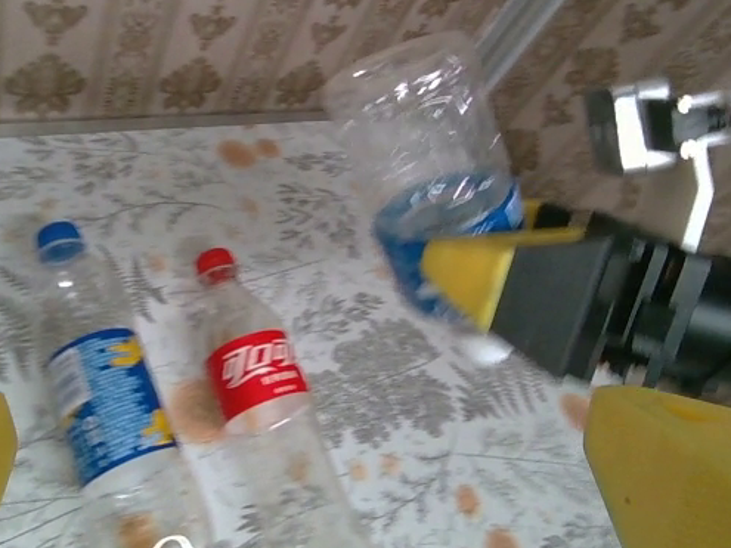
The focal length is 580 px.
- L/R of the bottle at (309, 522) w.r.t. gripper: right
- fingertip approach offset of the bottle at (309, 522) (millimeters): 176
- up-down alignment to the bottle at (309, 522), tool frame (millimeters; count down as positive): +278
